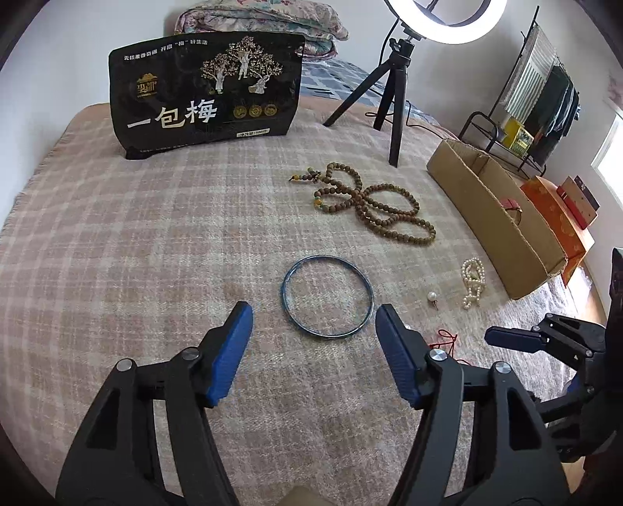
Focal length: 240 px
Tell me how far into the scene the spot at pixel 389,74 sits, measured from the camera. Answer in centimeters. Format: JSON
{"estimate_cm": 29.3}

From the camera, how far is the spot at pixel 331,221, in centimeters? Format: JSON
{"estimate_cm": 22.5}

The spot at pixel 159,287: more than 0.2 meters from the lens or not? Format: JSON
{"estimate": false}

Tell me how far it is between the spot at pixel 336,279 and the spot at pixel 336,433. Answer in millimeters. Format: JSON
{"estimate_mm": 116}

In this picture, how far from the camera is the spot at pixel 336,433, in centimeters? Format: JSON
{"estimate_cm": 11.6}

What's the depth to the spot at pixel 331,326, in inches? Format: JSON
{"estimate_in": 6.4}

